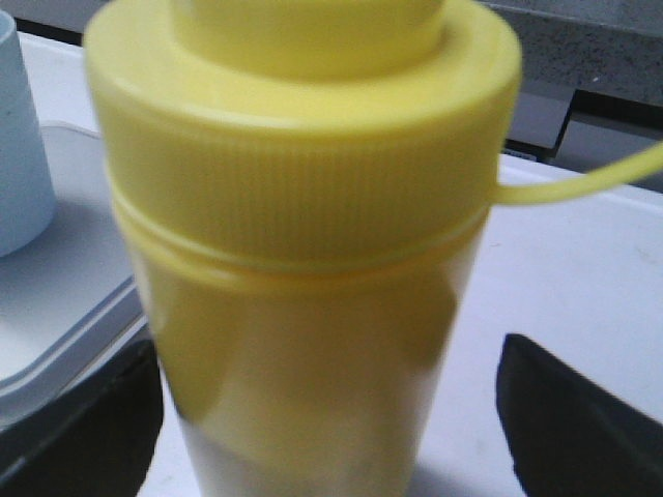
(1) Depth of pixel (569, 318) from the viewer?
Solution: approx. 24.7 centimetres
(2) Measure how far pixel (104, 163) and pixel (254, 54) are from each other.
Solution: approx. 23.5 centimetres
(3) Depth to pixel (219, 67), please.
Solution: approx. 6.8 centimetres
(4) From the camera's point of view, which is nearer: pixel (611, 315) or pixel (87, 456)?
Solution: pixel (87, 456)
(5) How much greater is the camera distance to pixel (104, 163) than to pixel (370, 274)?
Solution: approx. 20.1 centimetres
